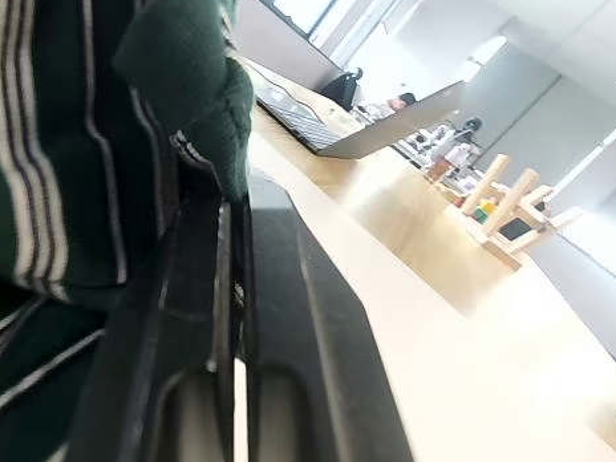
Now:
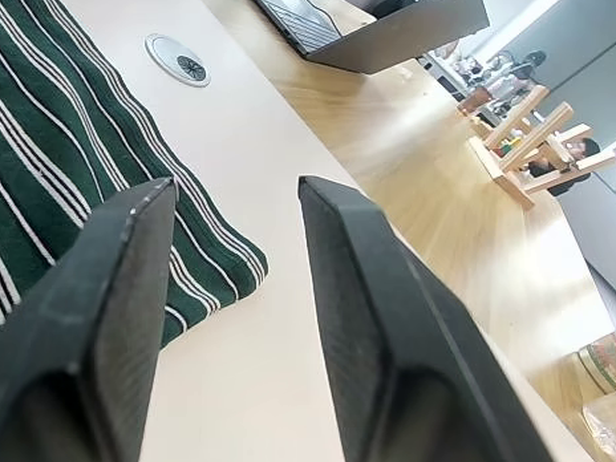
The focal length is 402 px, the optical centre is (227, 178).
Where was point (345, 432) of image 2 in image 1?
on the gripper
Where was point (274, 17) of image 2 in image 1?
[282, 120]
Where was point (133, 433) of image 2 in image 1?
on the gripper
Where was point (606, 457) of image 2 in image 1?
out of view
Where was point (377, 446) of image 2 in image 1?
on the gripper
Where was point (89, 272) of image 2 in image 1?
on the gripper
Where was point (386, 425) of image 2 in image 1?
on the gripper
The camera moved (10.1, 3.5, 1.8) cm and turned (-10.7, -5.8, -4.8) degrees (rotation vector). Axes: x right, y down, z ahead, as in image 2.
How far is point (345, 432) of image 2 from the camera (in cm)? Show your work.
Same point in image 1: it moves with the camera, so can't triangulate
Depth by eye ~ 7.2 cm
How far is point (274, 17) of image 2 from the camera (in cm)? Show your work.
Same point in image 1: (282, 120)
Lens distortion: small
Without the rotation = (282, 120) rotated by (10.7, 5.8, 4.8) degrees = (336, 45)
Shift in x = 336 - 274 = 62 px
Pixels from centre = 336 - 227 = 109 px
Depth = (focal length * move right - pixels from centre * move ahead) / shift = (402 * 10.1 - 109 * 1.8) / 62 = (4060.2 - 196.2) / 62 = 3864 / 62 = 62.3 cm
